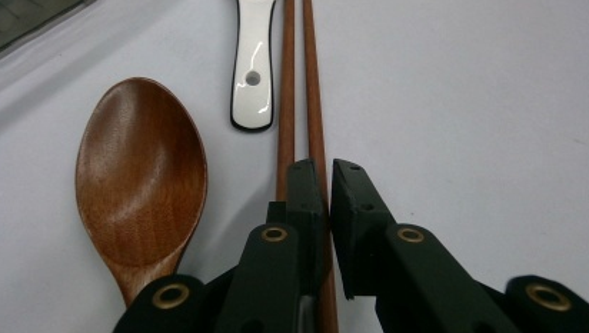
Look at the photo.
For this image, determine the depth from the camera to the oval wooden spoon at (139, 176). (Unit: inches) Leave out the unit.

4.1

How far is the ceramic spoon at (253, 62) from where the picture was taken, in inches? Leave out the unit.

5.0

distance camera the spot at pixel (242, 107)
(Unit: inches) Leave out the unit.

4.9

